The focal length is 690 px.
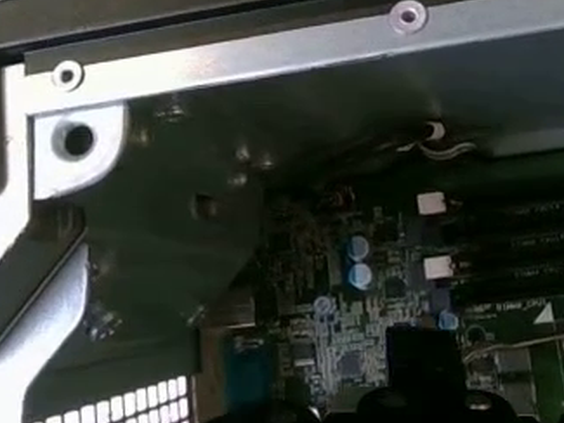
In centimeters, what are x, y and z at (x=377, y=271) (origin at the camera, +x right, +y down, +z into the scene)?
(3.3, 2.0, 23.5)

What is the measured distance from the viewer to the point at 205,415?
21.6cm

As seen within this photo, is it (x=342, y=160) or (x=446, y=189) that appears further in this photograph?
(x=446, y=189)

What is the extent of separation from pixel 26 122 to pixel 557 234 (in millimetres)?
173

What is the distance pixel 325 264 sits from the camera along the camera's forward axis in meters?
0.240

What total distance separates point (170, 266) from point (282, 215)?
9.9 cm

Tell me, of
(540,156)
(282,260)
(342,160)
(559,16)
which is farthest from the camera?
(282,260)

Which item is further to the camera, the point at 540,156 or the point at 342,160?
the point at 540,156

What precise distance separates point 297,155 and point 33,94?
0.329ft

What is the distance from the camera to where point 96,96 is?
0.101 m

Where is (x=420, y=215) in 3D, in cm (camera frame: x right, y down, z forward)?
(4.5, 0.1, 21.8)

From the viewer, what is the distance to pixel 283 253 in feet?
0.804

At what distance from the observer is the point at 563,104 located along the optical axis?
180 mm

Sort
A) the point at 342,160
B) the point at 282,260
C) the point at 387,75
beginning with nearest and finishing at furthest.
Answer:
the point at 387,75
the point at 342,160
the point at 282,260

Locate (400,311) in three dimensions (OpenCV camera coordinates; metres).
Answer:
(0.040, 0.033, 0.232)

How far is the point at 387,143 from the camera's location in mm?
185

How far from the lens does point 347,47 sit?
9.2 centimetres

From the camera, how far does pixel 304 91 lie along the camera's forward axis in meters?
0.145

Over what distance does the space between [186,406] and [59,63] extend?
0.132m

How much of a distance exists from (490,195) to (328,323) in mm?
70

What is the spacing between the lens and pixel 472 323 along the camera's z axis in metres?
0.225

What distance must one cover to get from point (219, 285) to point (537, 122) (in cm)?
10.5

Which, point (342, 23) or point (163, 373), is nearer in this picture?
point (342, 23)
